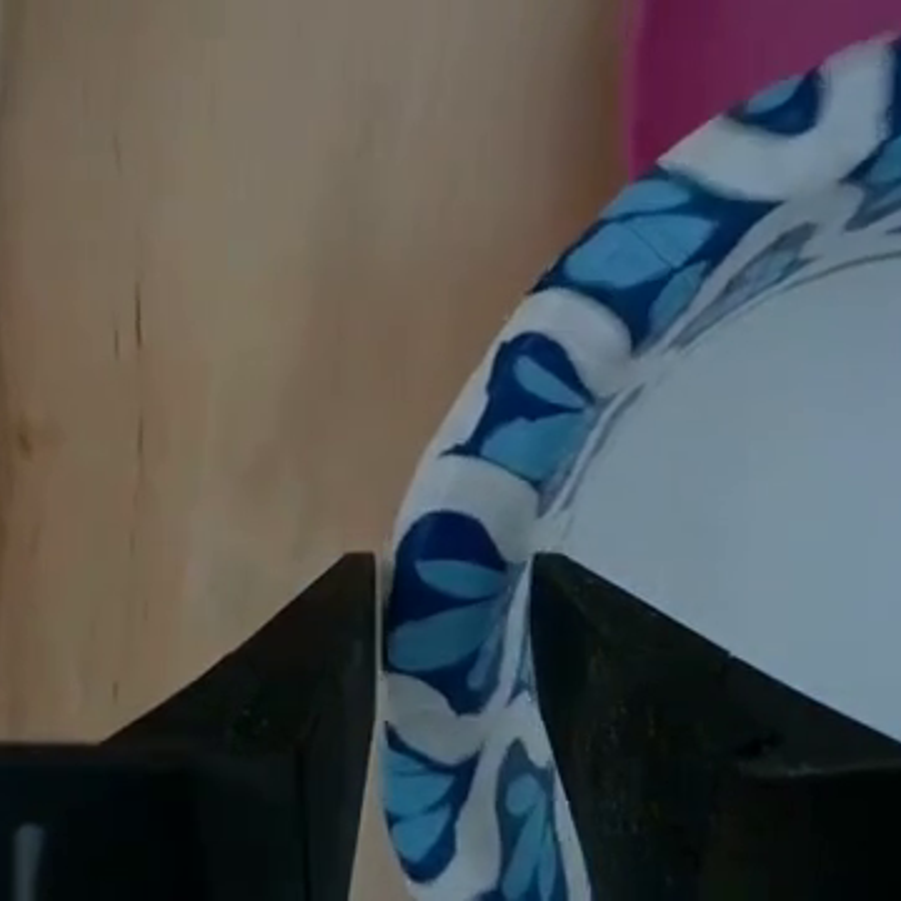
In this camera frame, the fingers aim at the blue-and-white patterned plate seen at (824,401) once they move up.
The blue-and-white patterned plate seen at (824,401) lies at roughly 14.5 centimeters from the camera.
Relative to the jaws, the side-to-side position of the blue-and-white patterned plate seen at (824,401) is 6.7 centimeters to the right.
